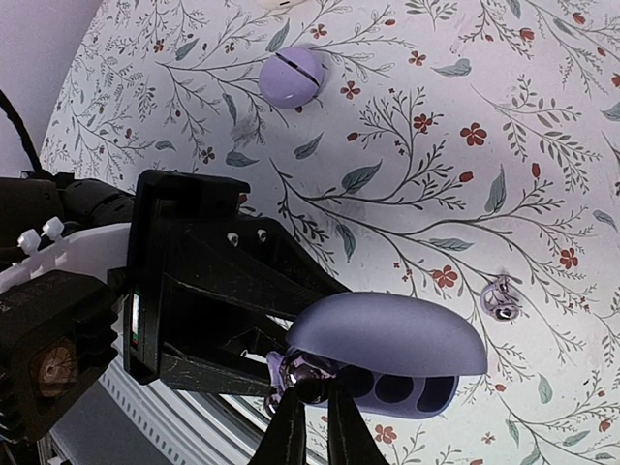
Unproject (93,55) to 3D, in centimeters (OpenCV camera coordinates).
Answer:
(-31.6, -25.3, 36.0)

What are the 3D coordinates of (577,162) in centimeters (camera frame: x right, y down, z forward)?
(17.7, -4.5, 16.7)

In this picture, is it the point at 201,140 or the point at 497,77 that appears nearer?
the point at 497,77

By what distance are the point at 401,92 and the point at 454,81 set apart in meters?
0.039

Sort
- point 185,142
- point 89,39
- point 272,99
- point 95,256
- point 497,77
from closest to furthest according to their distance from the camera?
point 95,256
point 497,77
point 272,99
point 185,142
point 89,39

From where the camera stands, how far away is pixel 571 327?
16.9 centimetres

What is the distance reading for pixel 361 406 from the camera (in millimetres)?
101

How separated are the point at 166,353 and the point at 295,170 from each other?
6.40 inches

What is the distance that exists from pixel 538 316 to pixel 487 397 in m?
0.068

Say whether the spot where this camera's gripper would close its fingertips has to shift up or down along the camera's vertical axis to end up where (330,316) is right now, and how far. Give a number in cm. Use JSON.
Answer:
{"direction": "up", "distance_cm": 3.0}

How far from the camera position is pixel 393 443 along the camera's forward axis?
21.6 centimetres

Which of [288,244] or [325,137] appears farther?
[325,137]

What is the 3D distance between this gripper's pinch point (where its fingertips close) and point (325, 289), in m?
0.050

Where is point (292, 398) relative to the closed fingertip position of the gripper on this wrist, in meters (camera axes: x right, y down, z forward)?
(-0.007, -0.006, -0.011)

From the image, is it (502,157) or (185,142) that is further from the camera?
(185,142)

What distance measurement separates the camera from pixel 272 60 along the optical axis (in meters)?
0.225

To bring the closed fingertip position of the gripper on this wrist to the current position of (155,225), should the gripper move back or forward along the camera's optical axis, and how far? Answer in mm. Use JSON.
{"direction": "forward", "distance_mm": 23}

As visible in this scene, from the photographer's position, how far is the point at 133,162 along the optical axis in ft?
1.027

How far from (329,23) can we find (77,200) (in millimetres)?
222

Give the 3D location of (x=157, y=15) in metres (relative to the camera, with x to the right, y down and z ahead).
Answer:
(-0.184, -0.256, 0.307)

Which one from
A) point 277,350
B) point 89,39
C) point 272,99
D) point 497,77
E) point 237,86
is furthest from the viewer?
point 89,39

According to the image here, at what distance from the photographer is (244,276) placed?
11.0 cm

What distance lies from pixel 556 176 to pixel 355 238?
5.77 inches

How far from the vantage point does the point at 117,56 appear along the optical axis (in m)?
0.334

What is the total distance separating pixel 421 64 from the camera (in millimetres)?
205

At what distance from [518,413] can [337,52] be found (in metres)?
0.301

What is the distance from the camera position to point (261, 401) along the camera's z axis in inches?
10.20
